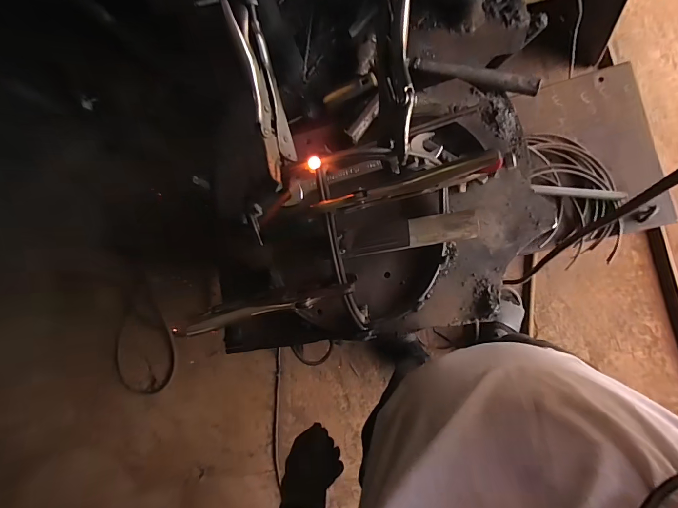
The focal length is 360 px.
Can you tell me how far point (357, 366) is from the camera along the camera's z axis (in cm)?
124.1

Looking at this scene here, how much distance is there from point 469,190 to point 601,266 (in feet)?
3.083

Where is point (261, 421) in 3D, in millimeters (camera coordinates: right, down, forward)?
(-270, 582, 1260)

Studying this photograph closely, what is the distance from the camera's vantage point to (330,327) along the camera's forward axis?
1.471 feet

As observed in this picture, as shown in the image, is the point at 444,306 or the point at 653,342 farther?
the point at 653,342

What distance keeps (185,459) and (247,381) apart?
339mm

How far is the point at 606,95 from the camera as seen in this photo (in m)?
0.684

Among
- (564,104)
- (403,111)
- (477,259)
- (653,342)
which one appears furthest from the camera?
(653,342)

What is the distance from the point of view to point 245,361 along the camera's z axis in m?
1.299

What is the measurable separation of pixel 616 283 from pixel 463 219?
1015 mm

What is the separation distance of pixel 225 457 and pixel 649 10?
6.531ft

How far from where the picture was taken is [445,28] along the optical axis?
50.5cm

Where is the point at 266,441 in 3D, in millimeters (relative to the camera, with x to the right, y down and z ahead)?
(-251, 646, 1248)

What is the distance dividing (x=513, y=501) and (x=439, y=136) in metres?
0.366

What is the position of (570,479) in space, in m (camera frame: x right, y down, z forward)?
(0.136, 0.133, 0.214)

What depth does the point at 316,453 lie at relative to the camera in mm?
556

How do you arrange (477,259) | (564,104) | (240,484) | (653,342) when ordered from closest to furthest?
(477,259), (564,104), (653,342), (240,484)

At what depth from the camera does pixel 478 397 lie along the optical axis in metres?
0.276

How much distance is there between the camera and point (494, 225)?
432 mm

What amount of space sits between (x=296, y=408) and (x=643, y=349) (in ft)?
3.569

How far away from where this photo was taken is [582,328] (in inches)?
43.99

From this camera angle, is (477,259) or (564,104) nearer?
(477,259)

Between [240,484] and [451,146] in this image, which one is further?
[240,484]
